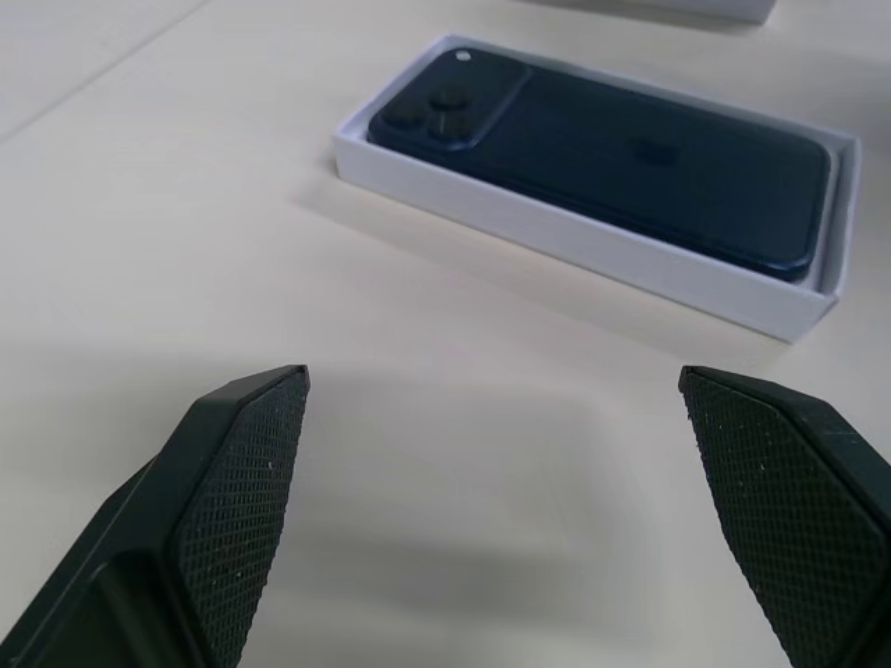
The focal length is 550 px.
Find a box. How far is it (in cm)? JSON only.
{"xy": [781, 309], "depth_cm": 15.5}
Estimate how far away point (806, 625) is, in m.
0.066
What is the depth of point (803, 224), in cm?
16.5
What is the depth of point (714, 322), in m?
0.164
